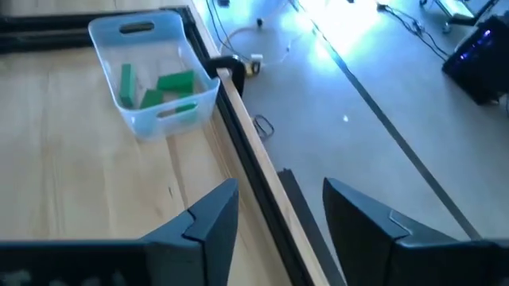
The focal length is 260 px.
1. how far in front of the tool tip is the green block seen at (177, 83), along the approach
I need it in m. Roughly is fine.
0.35 metres.
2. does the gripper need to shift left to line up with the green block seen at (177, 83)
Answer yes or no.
Yes.
